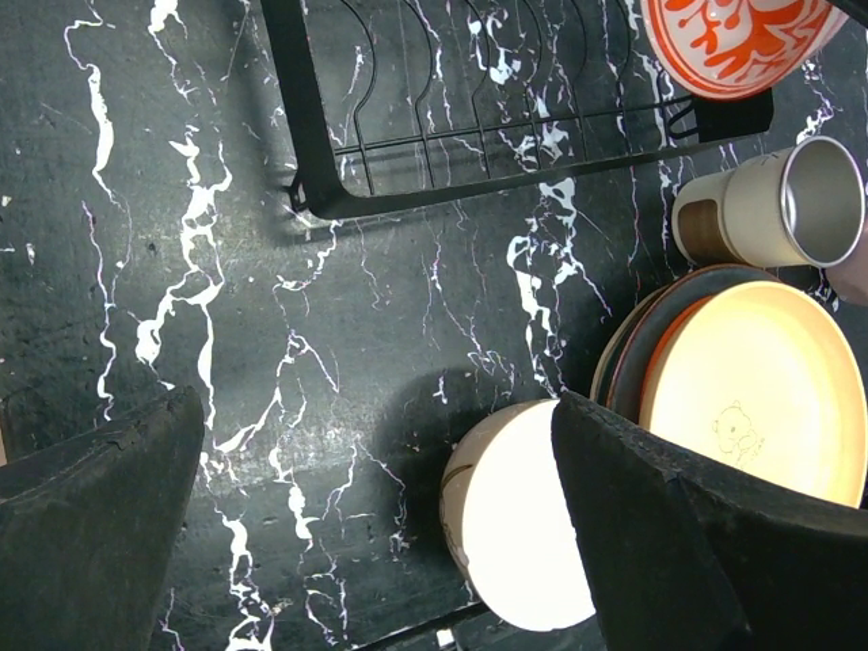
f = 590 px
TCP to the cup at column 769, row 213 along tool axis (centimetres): 18.7
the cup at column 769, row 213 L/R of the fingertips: right
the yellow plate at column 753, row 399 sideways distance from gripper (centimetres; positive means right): +24.5
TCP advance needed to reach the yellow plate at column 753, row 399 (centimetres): 12.9
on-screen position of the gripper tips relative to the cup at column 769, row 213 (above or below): below
